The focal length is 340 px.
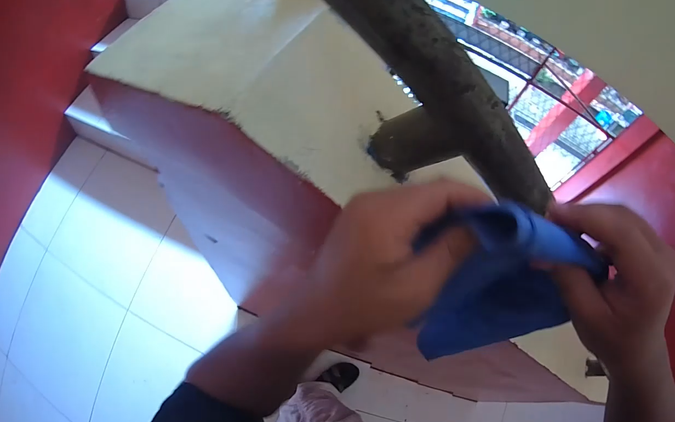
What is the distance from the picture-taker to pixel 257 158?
0.873 ft

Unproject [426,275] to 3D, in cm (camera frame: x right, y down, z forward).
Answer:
(4.6, 3.4, 17.0)

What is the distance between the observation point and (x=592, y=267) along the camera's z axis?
144 mm

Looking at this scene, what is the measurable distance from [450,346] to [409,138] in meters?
0.194

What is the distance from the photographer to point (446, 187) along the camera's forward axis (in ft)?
0.560

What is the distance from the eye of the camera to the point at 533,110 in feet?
15.904

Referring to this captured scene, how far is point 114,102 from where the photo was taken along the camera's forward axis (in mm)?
266

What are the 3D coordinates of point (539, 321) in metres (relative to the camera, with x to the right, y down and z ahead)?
(0.143, 0.079, 0.201)

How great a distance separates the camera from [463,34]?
2839 millimetres

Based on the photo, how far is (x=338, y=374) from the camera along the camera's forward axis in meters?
1.263

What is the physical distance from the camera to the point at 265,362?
0.778 ft

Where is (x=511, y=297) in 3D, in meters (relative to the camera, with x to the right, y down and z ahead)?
(0.118, 0.059, 0.202)

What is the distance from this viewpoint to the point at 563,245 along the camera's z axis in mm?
137
